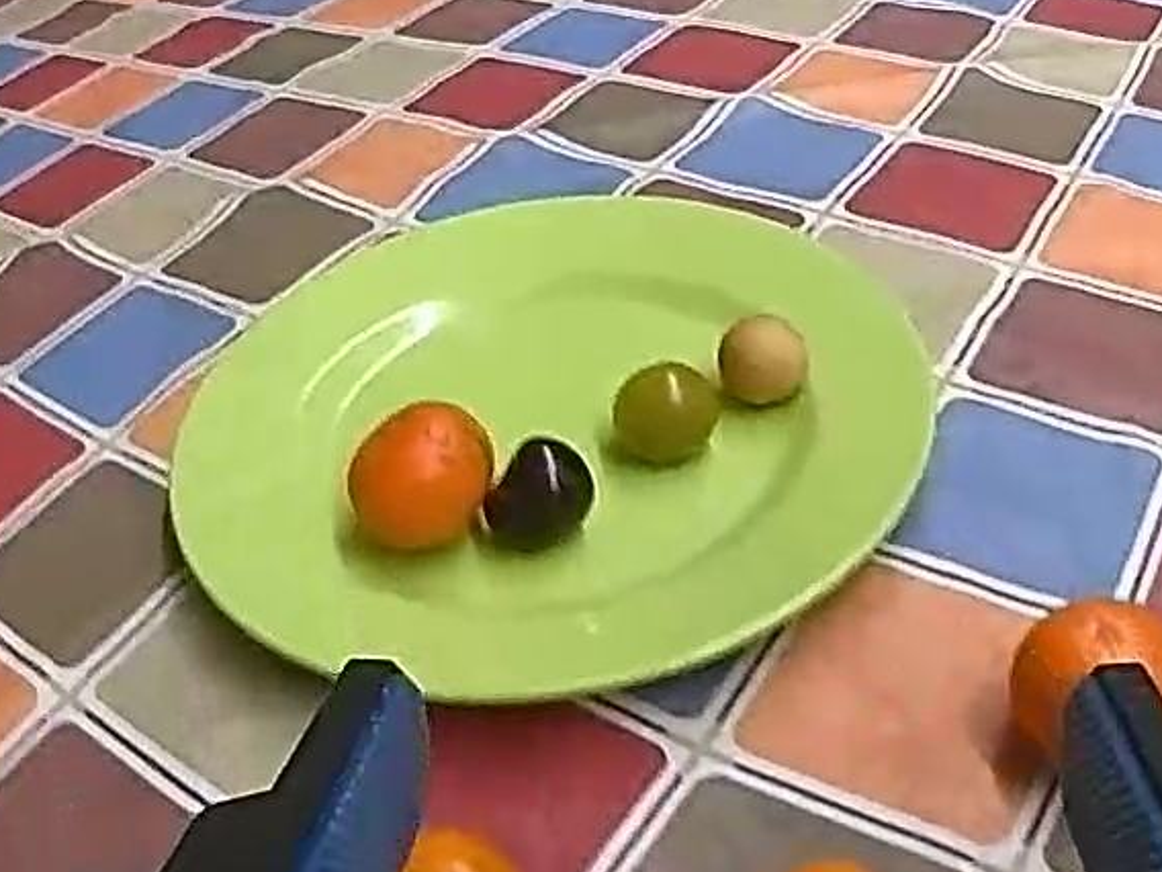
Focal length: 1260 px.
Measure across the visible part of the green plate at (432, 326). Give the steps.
Real size ≈ 21.7 cm
Opposite edges: (168, 492), (938, 406)
Size in the image = √((938 − 168)² + (492 − 406)²) = 775 px
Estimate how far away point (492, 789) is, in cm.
27.1
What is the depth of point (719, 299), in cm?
40.6
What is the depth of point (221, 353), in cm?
41.5
